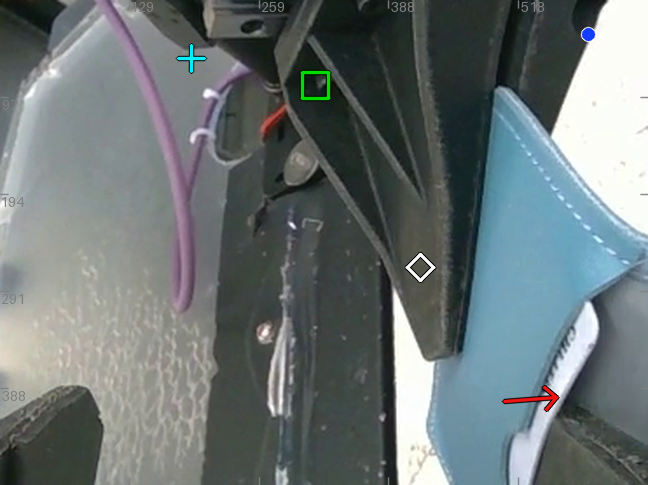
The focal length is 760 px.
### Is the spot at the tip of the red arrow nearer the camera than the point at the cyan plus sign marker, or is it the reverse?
spot at the tip of the red arrow

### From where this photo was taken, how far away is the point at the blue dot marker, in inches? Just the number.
6.0

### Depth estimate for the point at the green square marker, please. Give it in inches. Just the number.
7.5

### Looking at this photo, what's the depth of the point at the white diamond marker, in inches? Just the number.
6.7

